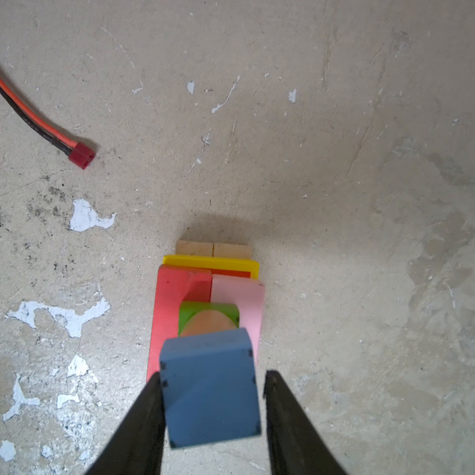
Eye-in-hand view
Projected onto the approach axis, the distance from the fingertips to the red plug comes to 11.9 cm.
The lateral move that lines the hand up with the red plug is 8.5 cm to the left.
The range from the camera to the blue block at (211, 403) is 8.4 cm.
